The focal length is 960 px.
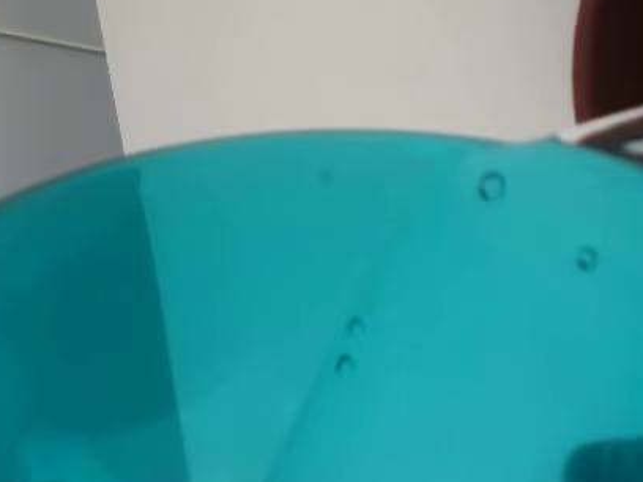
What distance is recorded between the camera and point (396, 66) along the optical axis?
0.991ft

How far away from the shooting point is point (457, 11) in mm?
281

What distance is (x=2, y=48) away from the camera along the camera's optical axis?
571 millimetres

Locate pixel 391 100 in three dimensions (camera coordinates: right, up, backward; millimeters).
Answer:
(22, 44, -303)

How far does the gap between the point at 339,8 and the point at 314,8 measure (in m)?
0.015

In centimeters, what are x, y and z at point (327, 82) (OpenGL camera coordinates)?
(0.2, 5.5, -33.3)

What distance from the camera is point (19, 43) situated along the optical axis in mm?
578

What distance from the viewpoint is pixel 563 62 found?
24.9 cm

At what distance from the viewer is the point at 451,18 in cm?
28.3

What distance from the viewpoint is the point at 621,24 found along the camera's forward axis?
0.535 ft

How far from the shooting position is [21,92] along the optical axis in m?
0.575

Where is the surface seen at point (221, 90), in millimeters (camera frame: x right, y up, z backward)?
(-41, 62, -395)

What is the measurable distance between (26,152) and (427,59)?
1.147 feet

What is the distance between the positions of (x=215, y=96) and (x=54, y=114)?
0.730 feet

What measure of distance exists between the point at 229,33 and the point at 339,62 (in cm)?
8.1

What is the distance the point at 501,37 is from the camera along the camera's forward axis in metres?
0.267
